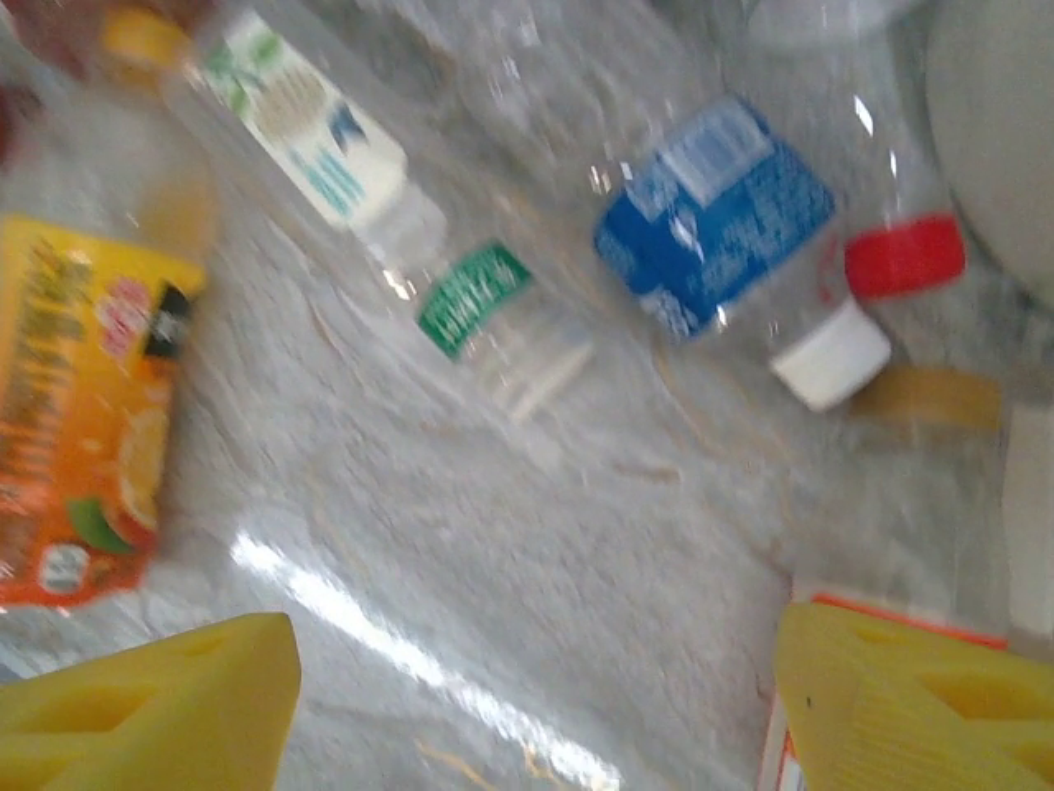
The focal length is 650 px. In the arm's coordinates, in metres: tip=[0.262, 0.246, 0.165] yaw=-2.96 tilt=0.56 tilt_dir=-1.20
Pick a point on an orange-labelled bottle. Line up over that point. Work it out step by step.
Orange-labelled bottle: pixel (83, 411)
Going straight down, the gripper lands at: (581, 535)
Error right in the picture ≈ -0.158 m
Error up in the picture ≈ 0.046 m
Picture right, in the arm's axes = (cos(yaw), sin(yaw)) = (cos(-2.96), sin(-2.96)) = (-0.984, -0.181)
Picture up, in the arm's axes = (-sin(yaw), cos(yaw)) = (0.181, -0.984)
Move = error right × picture right + error up × picture up = -0.158 × (-0.984, -0.181) + 0.046 × (0.181, -0.984) = (0.164, -0.017) m
Goal = tip + move = (0.262, 0.246) + (0.164, -0.017) = (0.426, 0.229) m
Length of the move = √(0.164² + (-0.017)²) = 0.165 m
Lined up already (within 0.02 m)? 0.165 ≥ 0.02, so no
